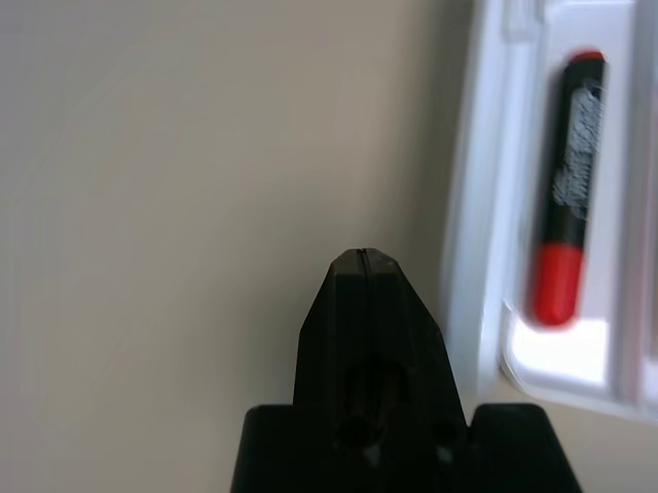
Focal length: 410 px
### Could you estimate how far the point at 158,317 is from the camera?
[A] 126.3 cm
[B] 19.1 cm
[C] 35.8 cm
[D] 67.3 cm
[B] 19.1 cm

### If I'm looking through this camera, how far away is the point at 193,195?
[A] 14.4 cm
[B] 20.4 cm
[B] 20.4 cm

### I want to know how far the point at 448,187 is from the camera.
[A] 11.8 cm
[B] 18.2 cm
[B] 18.2 cm

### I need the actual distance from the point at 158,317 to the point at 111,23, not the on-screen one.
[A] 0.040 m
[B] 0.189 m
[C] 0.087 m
[B] 0.189 m

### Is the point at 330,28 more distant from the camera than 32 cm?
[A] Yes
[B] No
[B] No

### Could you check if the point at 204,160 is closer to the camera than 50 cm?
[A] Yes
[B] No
[A] Yes

